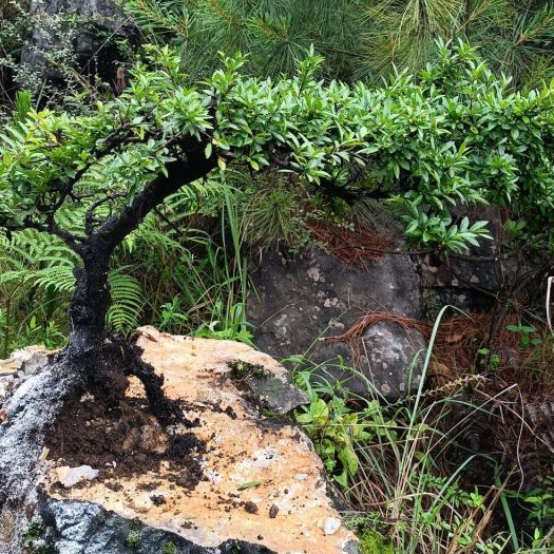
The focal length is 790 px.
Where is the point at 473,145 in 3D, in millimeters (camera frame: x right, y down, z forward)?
(599, -402, 2372)

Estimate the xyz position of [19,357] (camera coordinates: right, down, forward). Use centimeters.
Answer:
(-87, 27, 270)

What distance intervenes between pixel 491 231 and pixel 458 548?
1824 millimetres

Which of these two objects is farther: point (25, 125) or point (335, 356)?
point (335, 356)

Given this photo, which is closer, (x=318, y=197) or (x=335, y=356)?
(x=318, y=197)

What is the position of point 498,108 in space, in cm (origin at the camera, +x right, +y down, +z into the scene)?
(66, -50, 230)

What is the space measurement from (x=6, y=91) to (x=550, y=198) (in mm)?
4274

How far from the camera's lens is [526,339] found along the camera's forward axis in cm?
360

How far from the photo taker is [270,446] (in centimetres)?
239

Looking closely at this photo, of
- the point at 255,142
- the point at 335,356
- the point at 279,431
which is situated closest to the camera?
the point at 255,142

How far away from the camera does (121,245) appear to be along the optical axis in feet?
12.5

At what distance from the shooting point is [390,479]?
3029 millimetres

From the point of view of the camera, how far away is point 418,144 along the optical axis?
2162 mm

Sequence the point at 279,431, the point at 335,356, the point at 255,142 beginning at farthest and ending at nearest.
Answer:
the point at 335,356
the point at 279,431
the point at 255,142

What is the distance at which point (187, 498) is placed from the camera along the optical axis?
212 centimetres

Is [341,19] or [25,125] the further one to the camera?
[341,19]

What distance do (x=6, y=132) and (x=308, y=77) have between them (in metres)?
3.01

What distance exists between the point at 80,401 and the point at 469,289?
2.30m

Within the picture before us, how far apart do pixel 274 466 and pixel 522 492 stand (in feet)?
4.25

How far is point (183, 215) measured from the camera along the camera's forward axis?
3.81 m

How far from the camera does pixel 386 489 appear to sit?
2936mm

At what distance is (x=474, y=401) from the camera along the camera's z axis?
3327 millimetres

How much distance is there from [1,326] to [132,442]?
163cm
